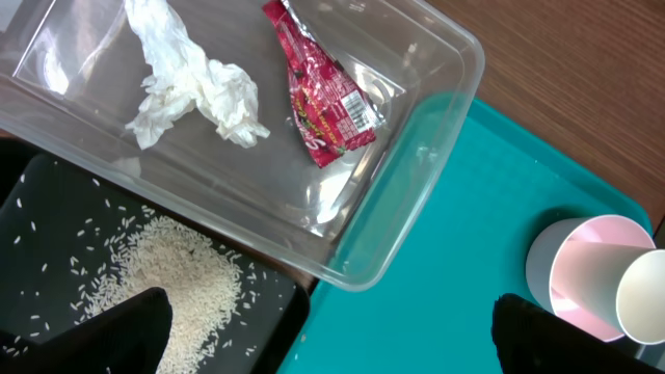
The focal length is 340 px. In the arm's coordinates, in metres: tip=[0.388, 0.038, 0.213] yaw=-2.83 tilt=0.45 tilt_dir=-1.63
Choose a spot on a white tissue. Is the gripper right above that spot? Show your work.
White tissue: at (192, 81)
Where the gripper would land: (291, 215)
Offset right in the image ≈ -0.073 m
Offset up in the image ≈ 0.103 m
Image right, in the arm's axes = (cos(yaw), sin(yaw)) = (cos(-2.83), sin(-2.83)) = (-0.952, -0.307)
Image up, in the arm's axes = (-sin(yaw), cos(yaw)) = (0.307, -0.952)
Move = offset right × image right + offset up × image up = -0.073 × (-0.952, -0.307) + 0.103 × (0.307, -0.952) = (0.101, -0.076) m
Target = tip + move = (0.388, 0.038) + (0.101, -0.076) = (0.489, -0.038) m
Distance to move = √(0.101² + (-0.076)²) = 0.126 m
Lined up (within 0.02 m)? 0.126 ≥ 0.02, so no
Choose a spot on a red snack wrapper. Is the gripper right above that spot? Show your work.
Red snack wrapper: at (338, 118)
Where the gripper would land: (291, 215)
Offset right in the image ≈ 0.038 m
Offset up in the image ≈ 0.085 m
Image right, in the arm's axes = (cos(yaw), sin(yaw)) = (cos(-2.83), sin(-2.83)) = (-0.952, -0.307)
Image up, in the arm's axes = (-sin(yaw), cos(yaw)) = (0.307, -0.952)
Move = offset right × image right + offset up × image up = 0.038 × (-0.952, -0.307) + 0.085 × (0.307, -0.952) = (-0.010, -0.093) m
Target = tip + move = (0.388, 0.038) + (-0.010, -0.093) = (0.378, -0.055) m
Distance to move = √((-0.010)² + (-0.093)²) = 0.094 m
Lined up (within 0.02 m)? 0.094 ≥ 0.02, so no
